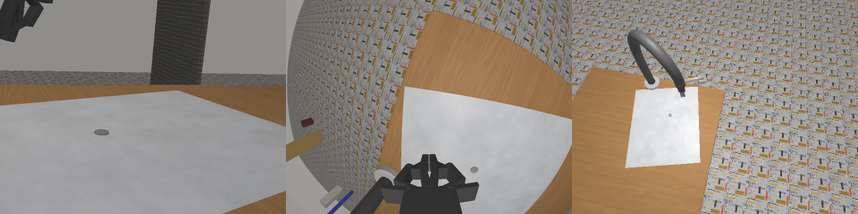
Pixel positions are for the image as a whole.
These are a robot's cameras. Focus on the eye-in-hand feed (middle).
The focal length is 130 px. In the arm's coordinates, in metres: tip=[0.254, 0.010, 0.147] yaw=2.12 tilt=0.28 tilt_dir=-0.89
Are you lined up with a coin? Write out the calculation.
Coin: pixel (474, 170)
Where the gripper would land: (442, 129)
Gap right in the picture ≈ 0.077 m
Gap up in the picture ≈ -0.095 m
Picture right, in the arm's axes = (cos(yaw), sin(yaw)) = (cos(2.12), sin(2.12)) = (-0.522, 0.853)
Picture up, in the arm's axes = (-sin(yaw), cos(yaw)) = (-0.853, -0.522)
Move = gap right × picture right + gap up × picture up = 0.077 × (-0.522, 0.853) + (-0.095) × (-0.853, -0.522) = (0.041, 0.115) m
Goal = tip + move = (0.254, 0.010) + (0.041, 0.115) = (0.295, 0.125) m
Distance to move = √(0.041² + 0.115²) = 0.122 m
Lined up (within 0.02 m)? 0.122 ≥ 0.02, so no
